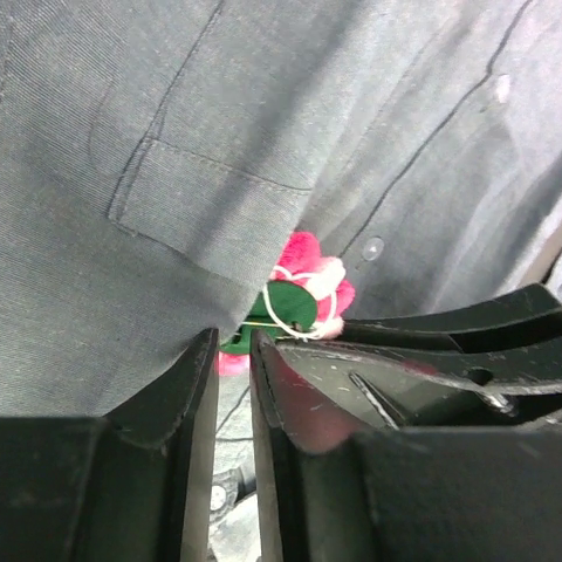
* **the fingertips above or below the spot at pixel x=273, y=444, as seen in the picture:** Above.
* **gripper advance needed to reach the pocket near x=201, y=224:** 0.6 in.
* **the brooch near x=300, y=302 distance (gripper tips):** 1.2 in.
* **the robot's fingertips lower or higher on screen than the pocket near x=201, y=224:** Lower.
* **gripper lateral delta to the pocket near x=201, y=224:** 0.4 in left.
